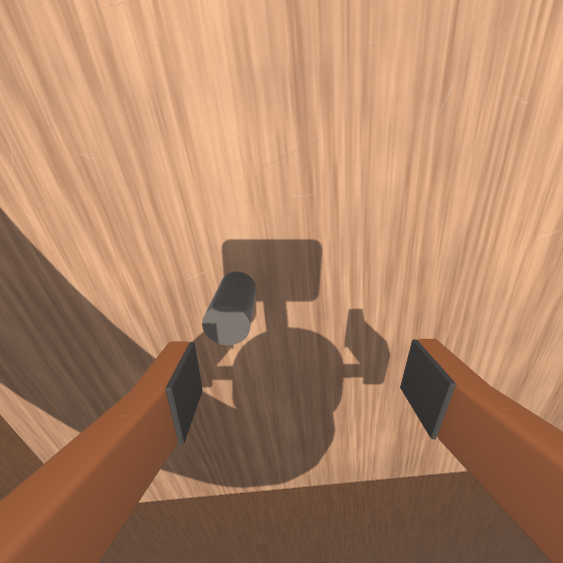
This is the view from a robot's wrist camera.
**Question:** lateral offset of the cylinder seen at (230,310) from the gripper fingers?
**Answer:** Should be 3.2 cm to the left.

**Question:** What planar nudge makes the fingers point straight at pixel (520,61)?
**Answer:** The offset is 10.8 cm to the right and 11.8 cm up.

**Question:** Left/right offset of pixel (223,204) with respect to the end effector?
**Answer:** For pixel (223,204): 4.0 cm to the left.

